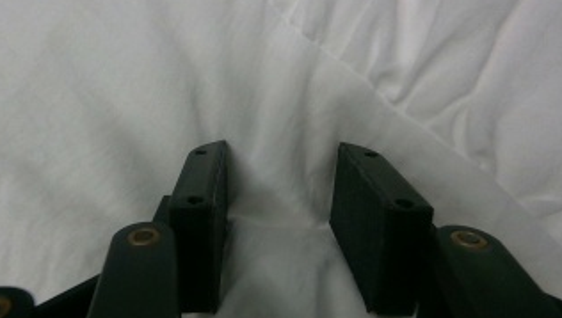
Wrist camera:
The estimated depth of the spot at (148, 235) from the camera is 7cm.
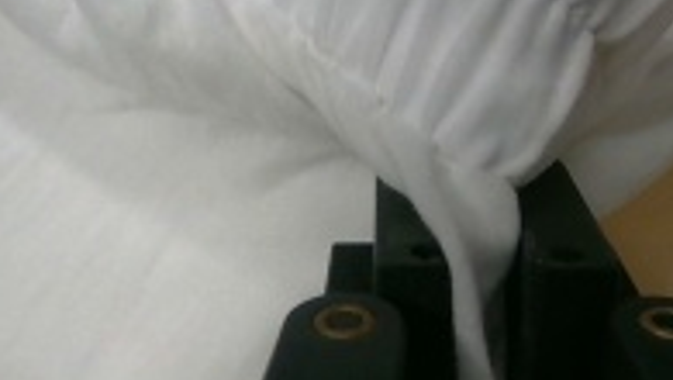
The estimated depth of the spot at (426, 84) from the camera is 8cm.
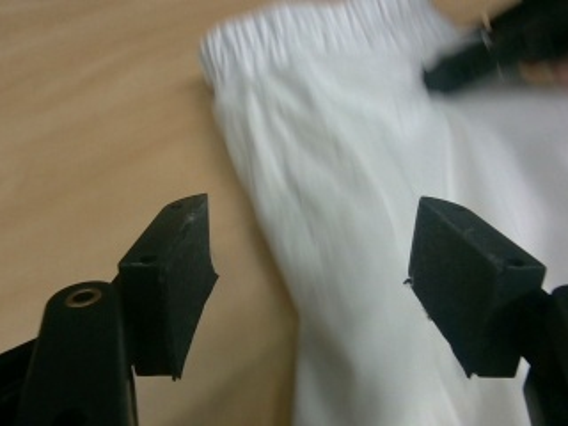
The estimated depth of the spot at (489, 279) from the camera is 7cm.
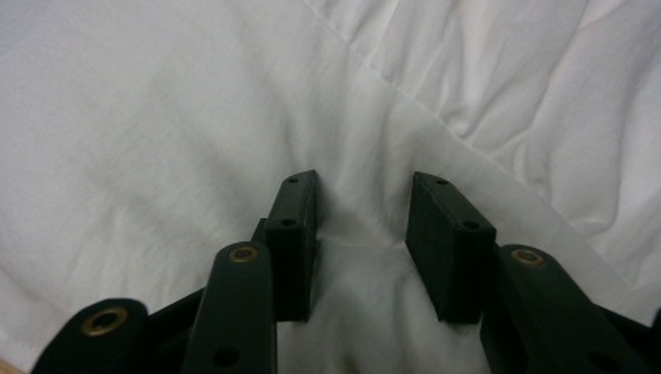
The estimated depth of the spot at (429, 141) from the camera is 13cm.
